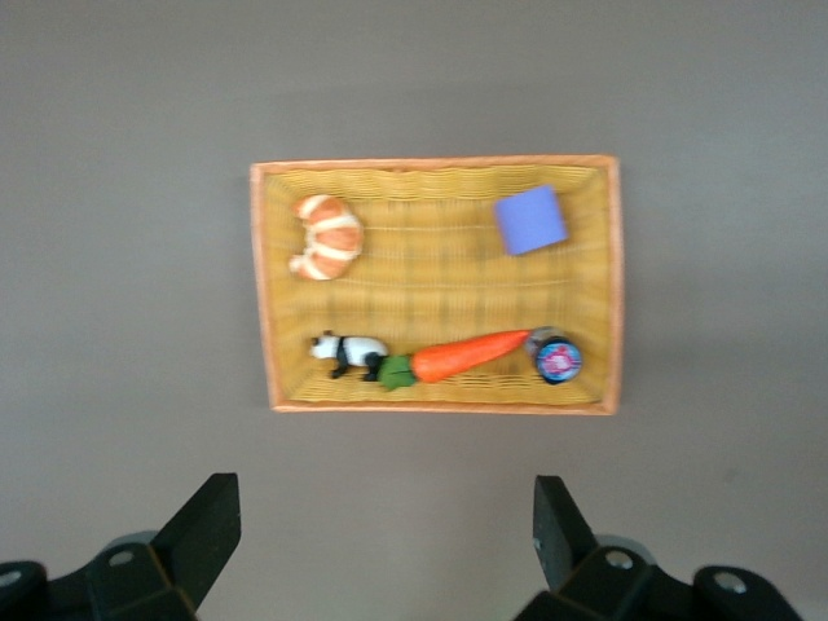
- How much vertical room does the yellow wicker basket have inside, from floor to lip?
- 6.4 centimeters
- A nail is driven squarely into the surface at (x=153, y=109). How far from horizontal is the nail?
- 90°
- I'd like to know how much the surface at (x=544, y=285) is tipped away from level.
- 1°
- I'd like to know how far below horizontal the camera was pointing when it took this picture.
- 82°
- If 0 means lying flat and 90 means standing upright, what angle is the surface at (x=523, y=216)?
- 8°
